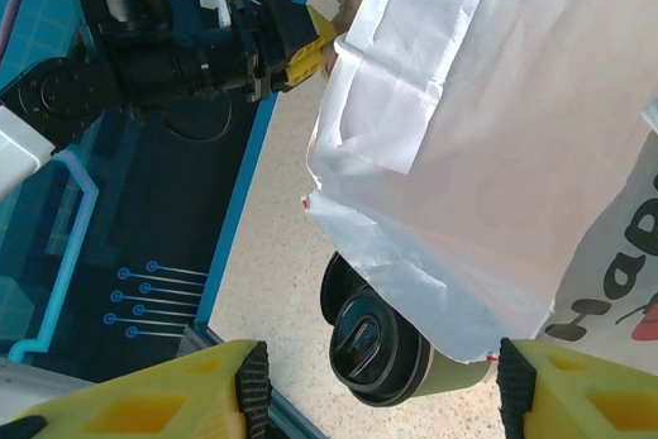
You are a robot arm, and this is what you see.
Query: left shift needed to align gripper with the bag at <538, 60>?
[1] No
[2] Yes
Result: [1] No
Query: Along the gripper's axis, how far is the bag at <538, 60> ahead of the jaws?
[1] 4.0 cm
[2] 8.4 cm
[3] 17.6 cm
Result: [3] 17.6 cm
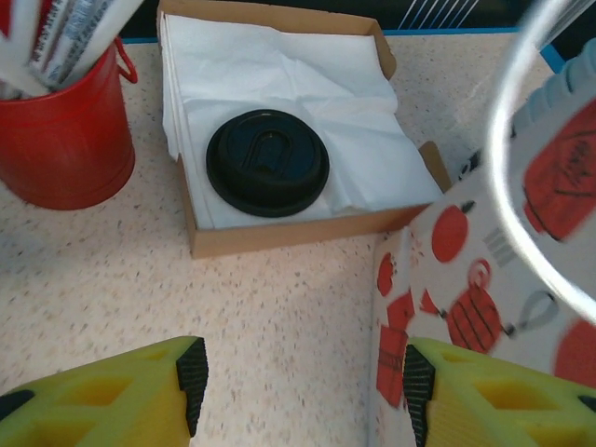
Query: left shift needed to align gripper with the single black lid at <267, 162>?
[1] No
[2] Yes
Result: [2] Yes
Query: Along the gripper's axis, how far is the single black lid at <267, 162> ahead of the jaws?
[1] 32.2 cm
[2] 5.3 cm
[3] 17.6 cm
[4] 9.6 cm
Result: [3] 17.6 cm
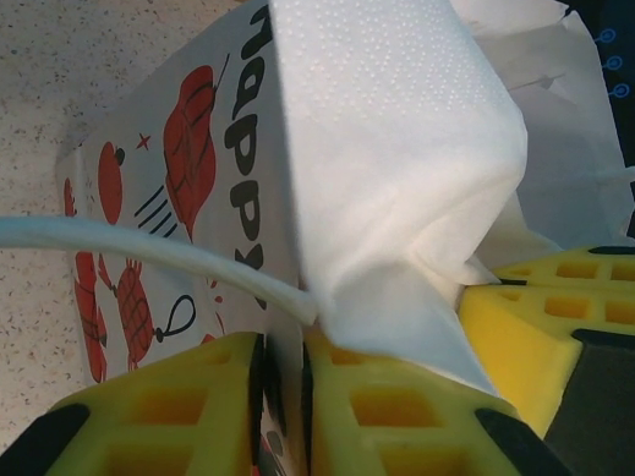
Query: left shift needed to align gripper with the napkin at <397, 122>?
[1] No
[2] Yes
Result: [1] No
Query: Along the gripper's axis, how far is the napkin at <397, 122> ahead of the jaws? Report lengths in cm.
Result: 1.5 cm
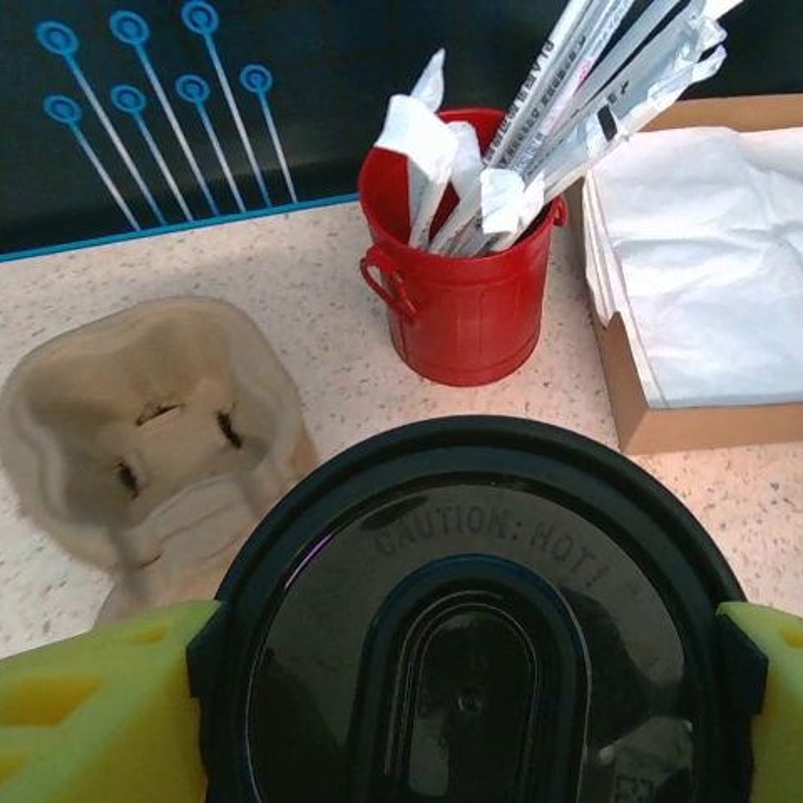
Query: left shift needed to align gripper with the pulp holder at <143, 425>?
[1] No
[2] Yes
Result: [2] Yes
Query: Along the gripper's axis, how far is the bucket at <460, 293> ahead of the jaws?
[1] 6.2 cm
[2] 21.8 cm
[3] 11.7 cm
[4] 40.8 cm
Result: [2] 21.8 cm
